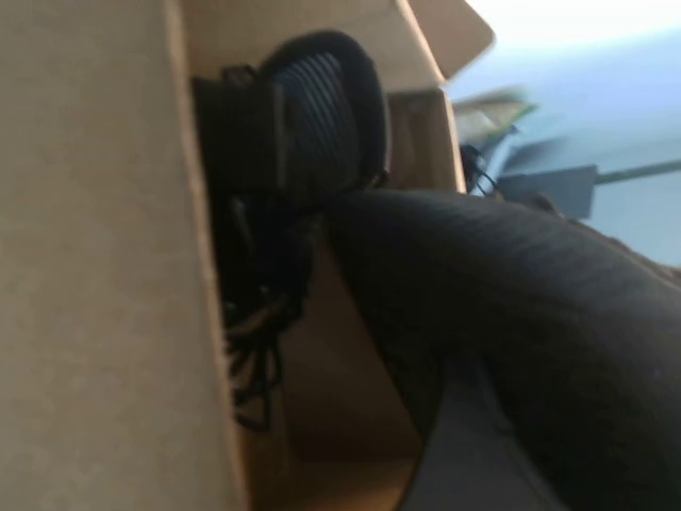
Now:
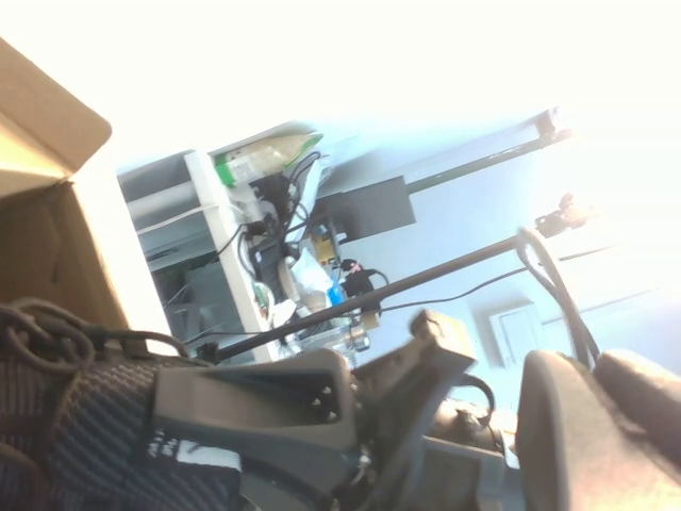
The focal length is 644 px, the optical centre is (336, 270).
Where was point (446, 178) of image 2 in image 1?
[635, 175]
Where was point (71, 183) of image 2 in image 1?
[443, 91]
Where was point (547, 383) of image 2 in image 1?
on the gripper
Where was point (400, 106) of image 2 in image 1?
[625, 86]
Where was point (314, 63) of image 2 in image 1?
[568, 20]
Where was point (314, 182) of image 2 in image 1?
[499, 157]
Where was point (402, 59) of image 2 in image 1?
[659, 29]
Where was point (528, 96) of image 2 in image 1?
out of view
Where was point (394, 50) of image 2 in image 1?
[655, 18]
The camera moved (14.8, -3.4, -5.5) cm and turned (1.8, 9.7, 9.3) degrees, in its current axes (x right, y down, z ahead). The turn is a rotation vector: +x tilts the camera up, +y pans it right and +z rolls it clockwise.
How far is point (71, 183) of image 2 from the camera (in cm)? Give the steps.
Same point in image 1: (443, 91)
Lens distortion: small
Without the rotation = (443, 91) rotated by (-1.8, -9.7, -9.3) degrees = (305, 108)
Shift in x = 305 - 71 = 234 px
Pixels from centre = 305 - 336 = -31 px
Depth = (focal length * move right - pixels from centre * move ahead) / shift = (644 * 14.8 - (-31) * (-5.5)) / 234 = (9531.2 - 170.5) / 234 = 9360.7 / 234 = 40.0 cm
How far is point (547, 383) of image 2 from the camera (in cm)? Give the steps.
Same point in image 1: it moves with the camera, so can't triangulate
Depth by eye ~ 9.8 cm
